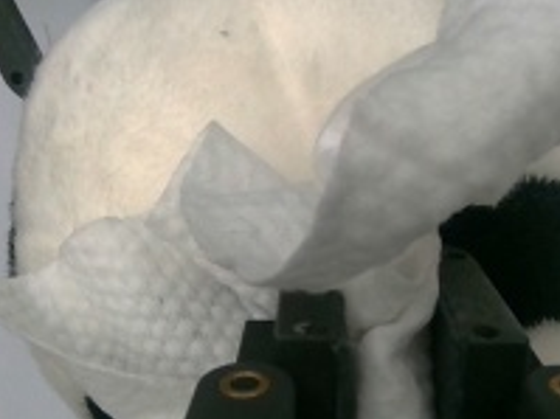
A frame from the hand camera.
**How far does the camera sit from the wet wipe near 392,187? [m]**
about 0.069 metres

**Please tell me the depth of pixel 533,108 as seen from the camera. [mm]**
about 67 millimetres

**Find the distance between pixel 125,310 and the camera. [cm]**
about 9.7 centimetres

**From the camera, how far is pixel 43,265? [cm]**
about 11.1 centimetres

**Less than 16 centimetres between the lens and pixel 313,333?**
yes

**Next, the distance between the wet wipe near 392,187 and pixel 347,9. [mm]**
about 45 millimetres

